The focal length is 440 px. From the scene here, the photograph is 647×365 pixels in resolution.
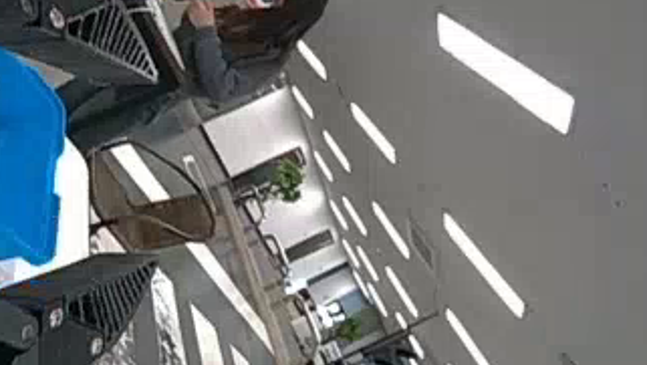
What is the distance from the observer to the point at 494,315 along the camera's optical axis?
5081 millimetres

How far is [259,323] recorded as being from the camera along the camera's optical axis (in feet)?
21.50

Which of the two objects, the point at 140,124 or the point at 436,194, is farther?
the point at 436,194

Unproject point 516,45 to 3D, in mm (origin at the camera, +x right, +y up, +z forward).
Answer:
(1125, 801, 2563)

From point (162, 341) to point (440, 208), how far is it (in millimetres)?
3373

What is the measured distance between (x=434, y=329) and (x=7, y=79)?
818.4 cm

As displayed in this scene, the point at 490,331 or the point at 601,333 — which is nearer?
the point at 601,333

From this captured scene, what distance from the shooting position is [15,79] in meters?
0.57

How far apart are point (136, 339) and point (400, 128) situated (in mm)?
3598

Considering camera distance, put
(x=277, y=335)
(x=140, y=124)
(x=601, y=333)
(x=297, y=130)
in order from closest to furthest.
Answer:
(x=140, y=124), (x=601, y=333), (x=277, y=335), (x=297, y=130)

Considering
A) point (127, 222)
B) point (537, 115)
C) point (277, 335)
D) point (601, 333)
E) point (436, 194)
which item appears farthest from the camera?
point (277, 335)

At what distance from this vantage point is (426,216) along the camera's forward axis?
5.70 m

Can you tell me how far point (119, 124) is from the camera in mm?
1387

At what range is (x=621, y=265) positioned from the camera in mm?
2630

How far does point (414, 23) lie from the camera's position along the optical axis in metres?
3.62

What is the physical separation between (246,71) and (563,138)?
1941 millimetres

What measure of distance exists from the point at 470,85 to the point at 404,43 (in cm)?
97.1

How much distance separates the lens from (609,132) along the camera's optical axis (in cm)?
223.3

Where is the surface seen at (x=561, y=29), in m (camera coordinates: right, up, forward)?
(1.184, 0.766, 2.197)

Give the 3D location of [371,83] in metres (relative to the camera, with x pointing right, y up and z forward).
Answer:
(0.575, 1.190, 5.251)

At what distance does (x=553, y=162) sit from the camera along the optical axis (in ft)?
9.09

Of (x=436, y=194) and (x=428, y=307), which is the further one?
(x=428, y=307)

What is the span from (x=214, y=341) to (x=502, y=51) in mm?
3231
